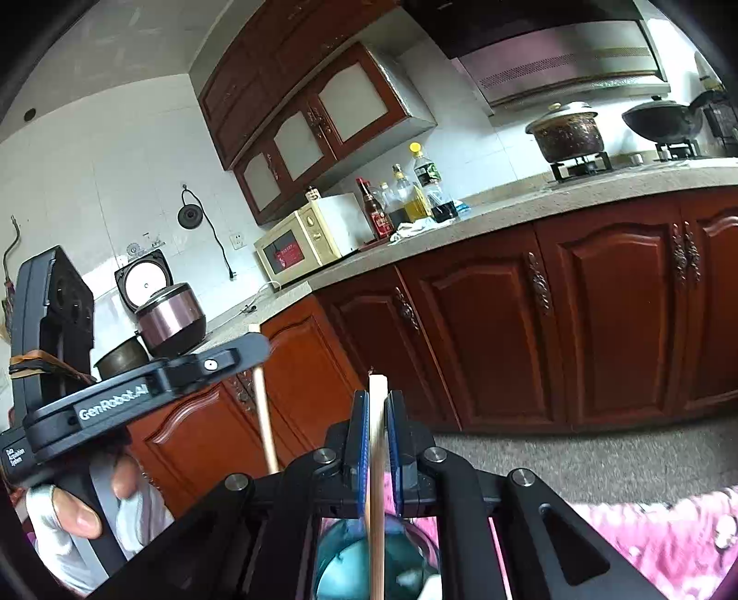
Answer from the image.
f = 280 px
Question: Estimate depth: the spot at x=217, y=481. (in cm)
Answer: ~70.0 cm

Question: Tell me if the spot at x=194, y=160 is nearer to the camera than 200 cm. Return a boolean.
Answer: true

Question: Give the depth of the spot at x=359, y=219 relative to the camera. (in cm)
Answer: ~133.6 cm

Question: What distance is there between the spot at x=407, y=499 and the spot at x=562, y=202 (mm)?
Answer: ~646 mm

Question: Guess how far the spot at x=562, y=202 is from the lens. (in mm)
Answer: ~465 mm

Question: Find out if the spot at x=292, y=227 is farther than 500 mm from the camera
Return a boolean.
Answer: true

